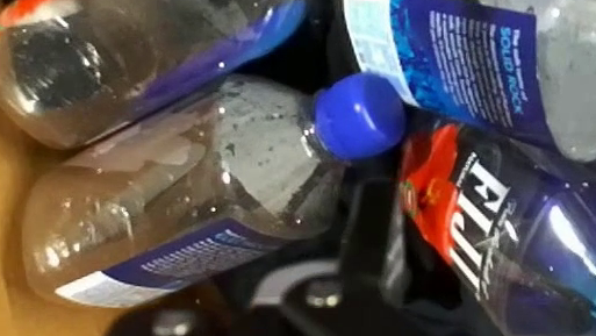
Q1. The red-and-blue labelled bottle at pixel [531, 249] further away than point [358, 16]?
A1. No

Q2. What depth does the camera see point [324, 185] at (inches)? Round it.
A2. 13 in

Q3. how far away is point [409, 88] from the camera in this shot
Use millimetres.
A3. 319 mm

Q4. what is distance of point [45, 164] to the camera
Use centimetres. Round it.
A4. 44 cm

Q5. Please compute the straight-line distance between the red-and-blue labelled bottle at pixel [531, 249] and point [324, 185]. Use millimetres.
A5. 101 mm

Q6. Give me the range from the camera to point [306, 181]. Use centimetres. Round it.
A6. 33 cm

